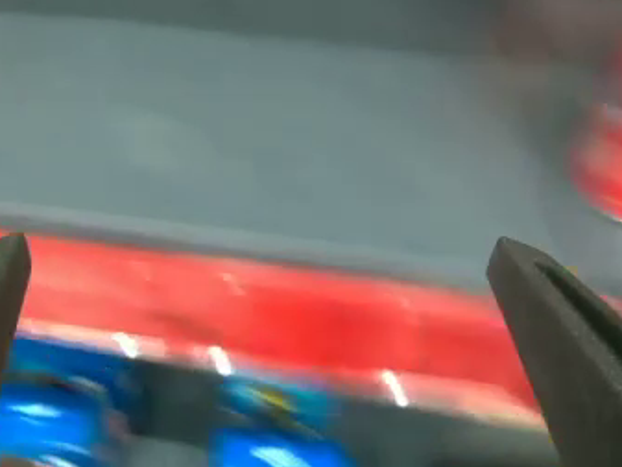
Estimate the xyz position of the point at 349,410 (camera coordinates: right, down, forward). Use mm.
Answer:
(37, 177, 604)

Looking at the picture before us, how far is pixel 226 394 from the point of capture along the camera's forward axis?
577 mm

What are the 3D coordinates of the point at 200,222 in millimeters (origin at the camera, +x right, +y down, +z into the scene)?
(-39, -4, 210)

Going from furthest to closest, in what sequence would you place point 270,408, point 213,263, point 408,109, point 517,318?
point 270,408
point 408,109
point 213,263
point 517,318

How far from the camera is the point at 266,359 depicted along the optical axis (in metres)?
0.213

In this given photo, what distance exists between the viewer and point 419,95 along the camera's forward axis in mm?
271

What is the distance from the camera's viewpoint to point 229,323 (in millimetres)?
208

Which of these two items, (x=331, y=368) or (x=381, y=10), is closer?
(x=331, y=368)

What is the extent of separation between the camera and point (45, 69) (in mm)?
261

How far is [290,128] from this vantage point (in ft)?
0.815

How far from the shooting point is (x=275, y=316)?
206 mm

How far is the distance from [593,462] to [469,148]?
17.0 cm

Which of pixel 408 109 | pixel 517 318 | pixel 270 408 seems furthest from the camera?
pixel 270 408

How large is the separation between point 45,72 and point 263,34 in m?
0.103

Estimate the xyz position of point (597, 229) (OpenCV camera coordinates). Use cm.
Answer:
(9.8, -0.1, 22.7)

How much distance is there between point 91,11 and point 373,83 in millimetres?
146

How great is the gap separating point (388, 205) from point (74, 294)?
11.7cm

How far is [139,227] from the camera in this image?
0.672ft

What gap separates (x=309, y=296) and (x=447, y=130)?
0.099 meters

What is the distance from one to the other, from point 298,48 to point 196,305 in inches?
5.57

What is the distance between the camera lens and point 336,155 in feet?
0.786

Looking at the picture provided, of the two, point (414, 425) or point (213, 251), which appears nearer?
point (213, 251)

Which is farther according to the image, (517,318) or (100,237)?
(100,237)
